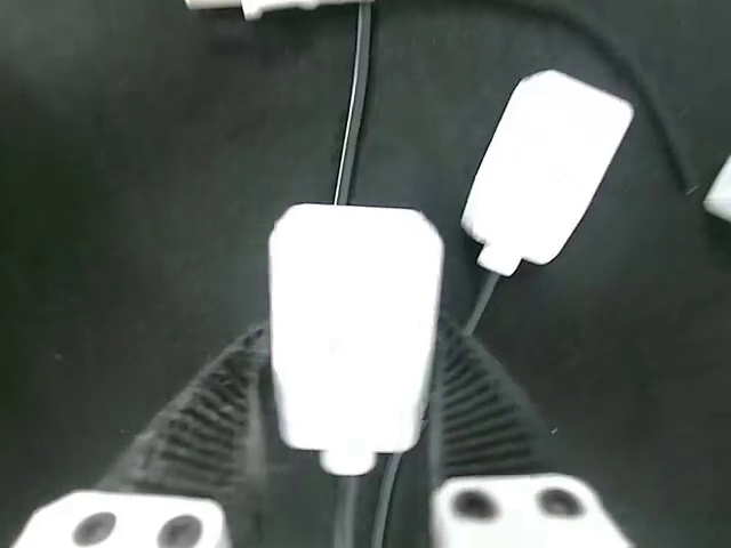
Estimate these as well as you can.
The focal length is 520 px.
Going by depth from the camera, is point [418, 83] the nearer one relative to point [142, 459]? (Y/N) N
Along the viewing direction, how far away is point [232, 131]? (in centimeters) 16.4
Between point [64, 313] and point [554, 114], which is further from where the shot was taken? point [64, 313]
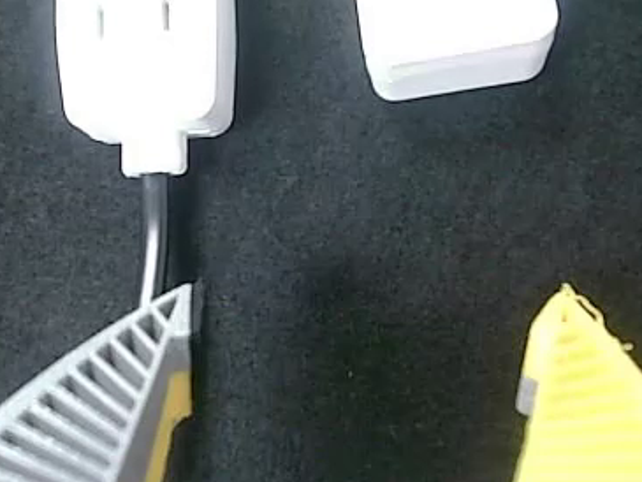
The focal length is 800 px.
Along the viewing direction, how far away is point [482, 9]? (in centimeters) 12.6
